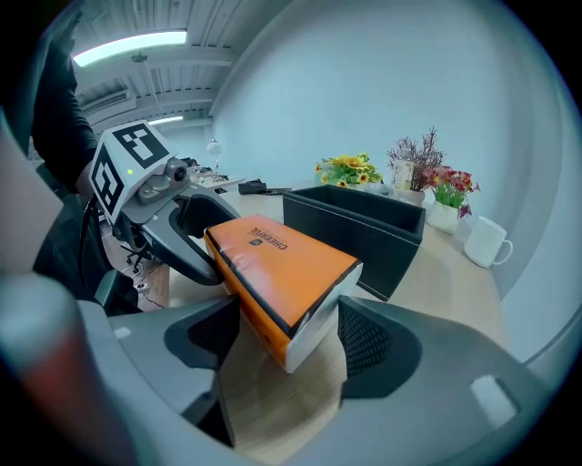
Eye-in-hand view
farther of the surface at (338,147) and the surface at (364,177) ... surface at (338,147)
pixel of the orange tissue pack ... (277,263)
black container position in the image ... (355,227)
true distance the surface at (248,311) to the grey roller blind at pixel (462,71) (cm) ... not in this picture
